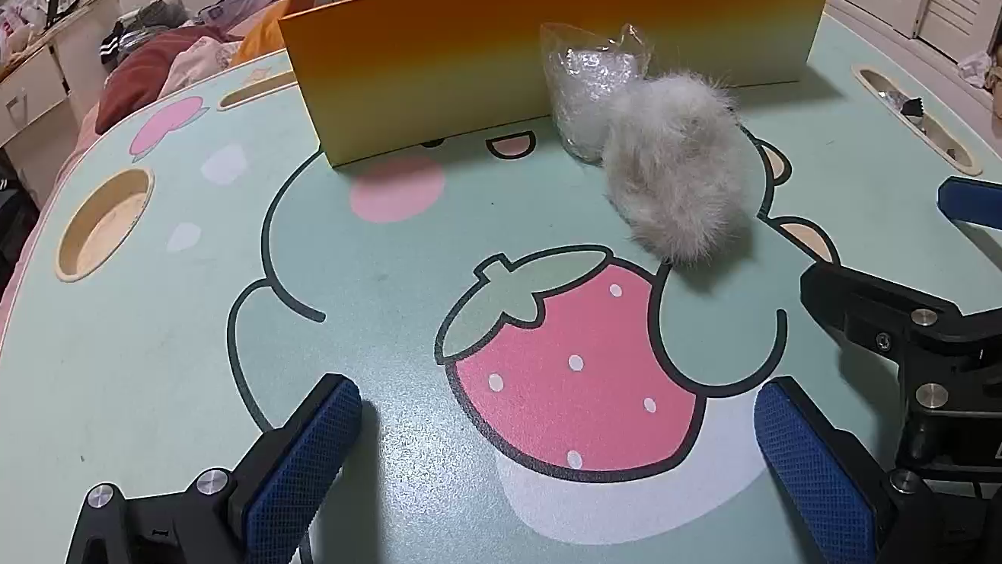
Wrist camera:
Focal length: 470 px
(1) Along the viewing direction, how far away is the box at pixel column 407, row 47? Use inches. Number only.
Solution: 5.7
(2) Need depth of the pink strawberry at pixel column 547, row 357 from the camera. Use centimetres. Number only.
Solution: 12.3
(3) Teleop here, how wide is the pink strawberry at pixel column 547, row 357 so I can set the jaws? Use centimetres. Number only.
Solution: 5.3
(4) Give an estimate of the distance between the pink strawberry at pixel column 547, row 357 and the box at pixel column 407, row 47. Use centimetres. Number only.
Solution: 11.1
